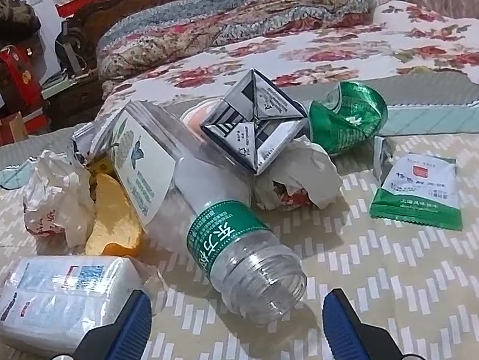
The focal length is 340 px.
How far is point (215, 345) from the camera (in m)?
0.173
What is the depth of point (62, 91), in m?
1.750
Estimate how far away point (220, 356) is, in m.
0.167
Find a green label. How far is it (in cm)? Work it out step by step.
Position in the image: (225, 221)
Opposite edges: (191, 254), (248, 209)
Apparent size = sqrt((248 - 191)^2 + (254 - 209)^2) = 73 px
Real size: about 3.8 cm
Distance = focal length * real size / apparent size = 340 * 3.8 / 73 = 17.7 cm
